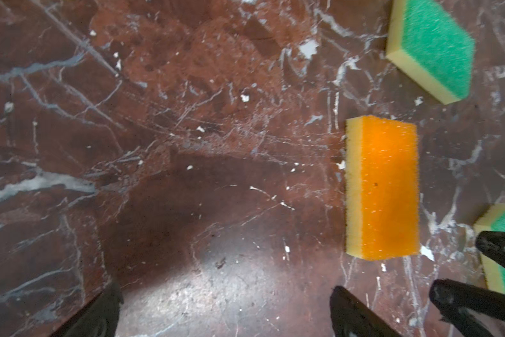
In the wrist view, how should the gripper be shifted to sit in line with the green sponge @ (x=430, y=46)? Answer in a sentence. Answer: The horizontal and vertical correction to target the green sponge @ (x=430, y=46) is 21.2 centimetres right and 10.1 centimetres up.
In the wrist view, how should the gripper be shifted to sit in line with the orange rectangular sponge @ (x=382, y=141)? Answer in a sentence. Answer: The horizontal and vertical correction to target the orange rectangular sponge @ (x=382, y=141) is 13.8 centimetres right and 3.0 centimetres up.
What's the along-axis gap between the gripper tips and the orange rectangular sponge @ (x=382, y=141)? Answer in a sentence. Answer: In the pointing direction, the distance still to close between the jaws and the orange rectangular sponge @ (x=382, y=141) is 11.7 centimetres.
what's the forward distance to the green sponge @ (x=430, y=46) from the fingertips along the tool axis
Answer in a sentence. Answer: Ignoring sideways offset, the green sponge @ (x=430, y=46) is ahead of the fingertips along the approach axis by 18.9 centimetres.
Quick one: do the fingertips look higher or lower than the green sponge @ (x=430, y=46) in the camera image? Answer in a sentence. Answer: In the camera image, the fingertips appear lower than the green sponge @ (x=430, y=46).
